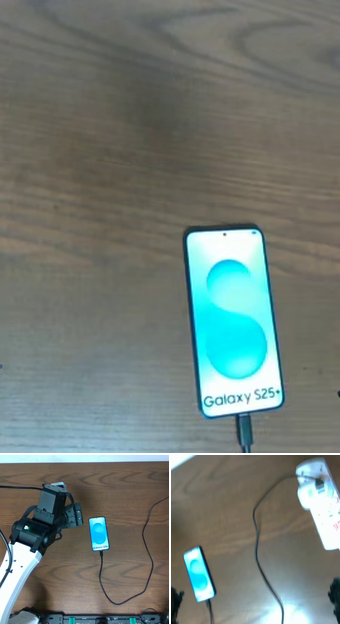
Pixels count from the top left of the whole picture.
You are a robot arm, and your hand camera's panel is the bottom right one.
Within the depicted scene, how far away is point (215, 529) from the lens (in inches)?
18.25

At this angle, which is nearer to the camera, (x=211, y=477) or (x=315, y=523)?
(x=315, y=523)

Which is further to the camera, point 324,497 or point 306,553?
point 306,553

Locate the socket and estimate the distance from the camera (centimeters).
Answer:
[328, 511], 34.4 centimeters

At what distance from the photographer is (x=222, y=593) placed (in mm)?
448

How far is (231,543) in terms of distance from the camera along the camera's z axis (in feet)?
1.462

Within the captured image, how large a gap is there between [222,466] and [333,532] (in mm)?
367

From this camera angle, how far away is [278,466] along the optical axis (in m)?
0.411

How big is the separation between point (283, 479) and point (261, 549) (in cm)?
19.6

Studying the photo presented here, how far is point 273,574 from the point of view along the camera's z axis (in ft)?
1.326

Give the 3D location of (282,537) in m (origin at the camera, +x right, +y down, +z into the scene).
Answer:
(0.071, -0.006, 0.400)

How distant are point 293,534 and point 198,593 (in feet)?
1.114

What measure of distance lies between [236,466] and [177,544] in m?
0.321

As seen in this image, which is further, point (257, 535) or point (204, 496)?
point (204, 496)

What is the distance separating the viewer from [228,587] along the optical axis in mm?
443

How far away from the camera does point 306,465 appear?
36.1 centimetres

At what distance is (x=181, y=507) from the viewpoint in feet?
1.676

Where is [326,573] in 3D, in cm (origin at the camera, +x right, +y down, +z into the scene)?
(16.6, 7.9, 36.5)
